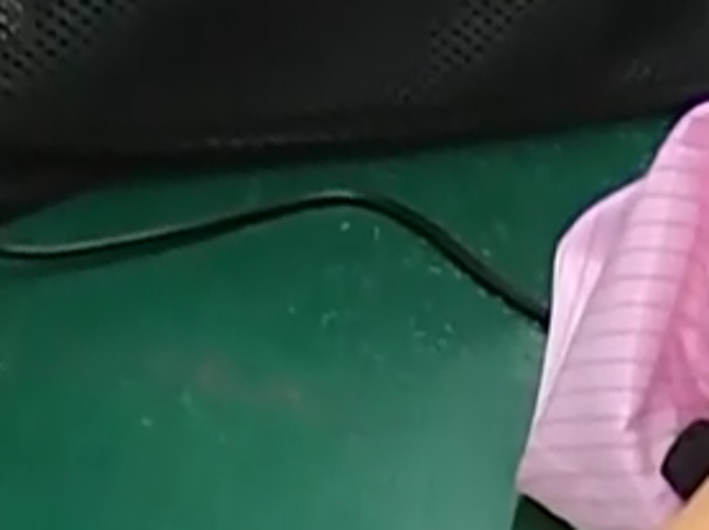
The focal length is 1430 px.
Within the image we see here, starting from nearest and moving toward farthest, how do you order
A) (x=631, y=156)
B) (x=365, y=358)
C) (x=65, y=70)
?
(x=365, y=358) → (x=65, y=70) → (x=631, y=156)

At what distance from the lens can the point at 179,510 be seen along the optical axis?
301mm

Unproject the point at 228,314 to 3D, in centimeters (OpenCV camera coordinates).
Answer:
(-3.1, 1.2, 35.6)

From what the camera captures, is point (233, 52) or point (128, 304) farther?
point (233, 52)

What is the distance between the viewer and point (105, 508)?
301 mm

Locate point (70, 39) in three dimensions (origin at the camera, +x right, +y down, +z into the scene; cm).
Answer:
(-7.6, -6.1, 38.4)

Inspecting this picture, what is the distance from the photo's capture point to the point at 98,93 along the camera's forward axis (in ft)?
1.278

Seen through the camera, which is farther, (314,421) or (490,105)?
(490,105)

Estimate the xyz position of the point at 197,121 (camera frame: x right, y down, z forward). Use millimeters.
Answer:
(-44, -40, 400)

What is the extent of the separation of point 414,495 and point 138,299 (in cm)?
9.3

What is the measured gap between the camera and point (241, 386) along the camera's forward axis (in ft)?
1.099

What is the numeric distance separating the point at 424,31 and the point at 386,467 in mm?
149

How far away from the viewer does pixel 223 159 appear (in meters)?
0.406

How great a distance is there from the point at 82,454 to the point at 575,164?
0.181 metres

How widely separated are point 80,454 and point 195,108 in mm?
121

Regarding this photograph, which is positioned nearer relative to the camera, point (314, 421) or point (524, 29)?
point (314, 421)

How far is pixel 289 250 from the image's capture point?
0.381 m

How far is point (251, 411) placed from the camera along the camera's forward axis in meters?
0.328

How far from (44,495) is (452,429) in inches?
3.57

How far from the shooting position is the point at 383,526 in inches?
11.76

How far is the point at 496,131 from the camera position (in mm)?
426

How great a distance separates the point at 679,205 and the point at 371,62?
0.501ft

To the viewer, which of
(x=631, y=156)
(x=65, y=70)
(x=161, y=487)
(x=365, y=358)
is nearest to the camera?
(x=161, y=487)
